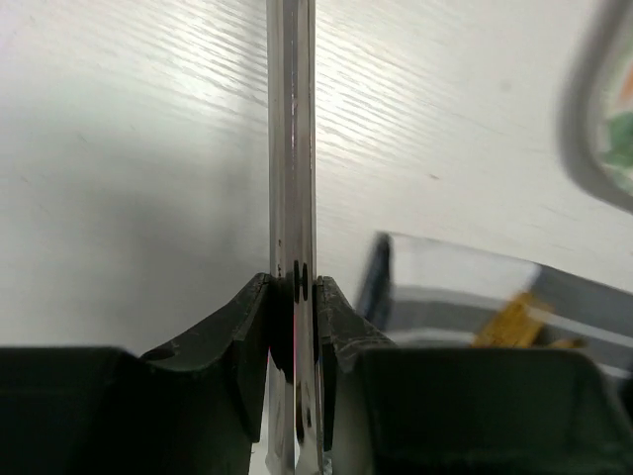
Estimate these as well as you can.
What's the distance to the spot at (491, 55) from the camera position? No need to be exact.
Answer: Roughly 16 centimetres.
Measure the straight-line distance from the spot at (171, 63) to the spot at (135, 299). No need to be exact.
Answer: Roughly 9 centimetres.
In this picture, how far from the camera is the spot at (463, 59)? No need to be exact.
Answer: Roughly 16 centimetres.
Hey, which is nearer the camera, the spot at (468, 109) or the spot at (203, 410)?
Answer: The spot at (203, 410).
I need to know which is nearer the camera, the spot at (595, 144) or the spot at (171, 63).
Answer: The spot at (171, 63).
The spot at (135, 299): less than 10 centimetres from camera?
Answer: No.
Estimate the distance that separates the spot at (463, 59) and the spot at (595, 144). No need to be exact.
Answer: Roughly 8 centimetres.
